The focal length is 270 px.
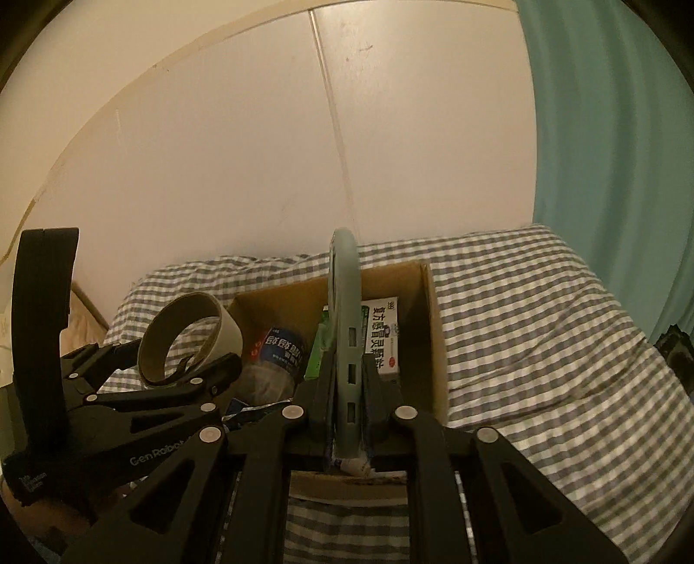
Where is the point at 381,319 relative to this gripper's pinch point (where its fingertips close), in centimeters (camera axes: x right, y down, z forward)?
(2.8, -1.1, 10.1)

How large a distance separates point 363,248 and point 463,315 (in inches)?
6.88

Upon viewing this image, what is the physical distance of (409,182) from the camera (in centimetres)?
37.5

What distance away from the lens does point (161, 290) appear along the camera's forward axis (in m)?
0.403

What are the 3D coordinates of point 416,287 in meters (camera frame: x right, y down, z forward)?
(0.065, -0.003, 0.247)

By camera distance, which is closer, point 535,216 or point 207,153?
point 207,153

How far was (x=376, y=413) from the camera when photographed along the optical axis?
74 millimetres

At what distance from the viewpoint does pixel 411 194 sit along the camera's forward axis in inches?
15.24

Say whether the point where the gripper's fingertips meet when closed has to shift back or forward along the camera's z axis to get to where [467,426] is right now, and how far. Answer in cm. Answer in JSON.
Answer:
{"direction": "forward", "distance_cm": 7.6}

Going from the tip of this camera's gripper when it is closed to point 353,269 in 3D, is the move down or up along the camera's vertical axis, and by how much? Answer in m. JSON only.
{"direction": "up", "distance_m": 0.045}

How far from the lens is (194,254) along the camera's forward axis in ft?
1.511

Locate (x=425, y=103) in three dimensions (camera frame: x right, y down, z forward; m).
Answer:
(0.111, -0.266, 0.301)

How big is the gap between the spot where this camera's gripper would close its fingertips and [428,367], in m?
0.158

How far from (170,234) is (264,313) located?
319 millimetres

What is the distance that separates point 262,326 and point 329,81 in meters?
0.342

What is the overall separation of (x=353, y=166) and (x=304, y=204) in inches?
3.87

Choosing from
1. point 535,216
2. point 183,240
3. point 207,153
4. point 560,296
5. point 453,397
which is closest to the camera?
point 453,397

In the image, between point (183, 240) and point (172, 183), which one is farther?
point (183, 240)

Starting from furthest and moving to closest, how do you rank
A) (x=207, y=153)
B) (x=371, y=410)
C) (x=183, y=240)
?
1. (x=183, y=240)
2. (x=207, y=153)
3. (x=371, y=410)

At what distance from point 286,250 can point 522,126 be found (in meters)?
0.456

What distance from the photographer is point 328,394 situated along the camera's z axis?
0.086m

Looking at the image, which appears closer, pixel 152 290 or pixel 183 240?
pixel 152 290

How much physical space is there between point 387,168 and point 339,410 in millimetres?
361

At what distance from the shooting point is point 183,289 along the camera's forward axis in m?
0.398

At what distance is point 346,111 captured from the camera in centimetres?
31.6

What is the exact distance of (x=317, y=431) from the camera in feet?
0.231

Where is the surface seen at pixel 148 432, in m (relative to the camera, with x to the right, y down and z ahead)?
(-0.080, 0.057, 0.074)
